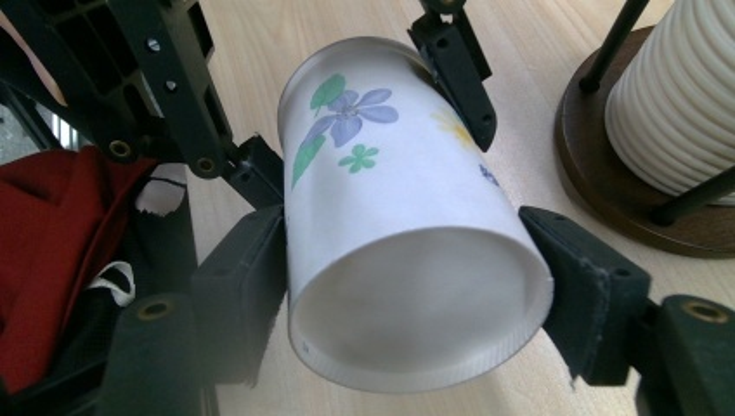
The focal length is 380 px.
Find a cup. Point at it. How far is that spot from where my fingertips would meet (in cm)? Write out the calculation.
Where the fingertips would meet: at (396, 229), depth ≈ 11.2 cm
Cup: at (408, 252), depth ≈ 6.6 cm
Ahead = object depth - fingertip depth = 6.6 - 11.2 = -4.6 cm
Right of the fingertips ≈ -0.2 cm
Down from the fingertips ≈ 0.1 cm
Total distance = √(ahead² + right² + down²) = √((-4.6)² + (-0.2)² + 0.1²) = 4.6 cm
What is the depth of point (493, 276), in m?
0.065
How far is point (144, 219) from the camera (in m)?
0.280
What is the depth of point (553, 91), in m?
0.183
